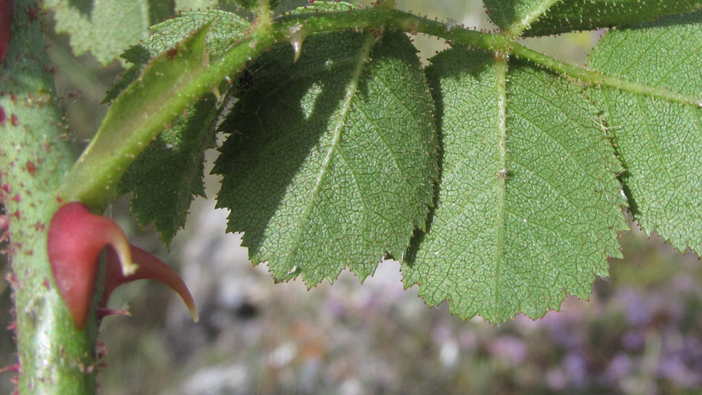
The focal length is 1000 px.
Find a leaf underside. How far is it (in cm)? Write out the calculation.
Position in the image: (331, 156)
Edge pixels: (284, 276), (383, 35)
Size in pixels = √((383 − 284)² + (276 − 35)²) = 261 px
Real size ≈ 1.8 cm
Distance = focal length × real size ÷ size in pixels = 1000 × 1.8 ÷ 261 = 6.9 cm
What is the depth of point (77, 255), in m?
0.058
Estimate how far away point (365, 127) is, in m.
0.071
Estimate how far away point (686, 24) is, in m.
0.075
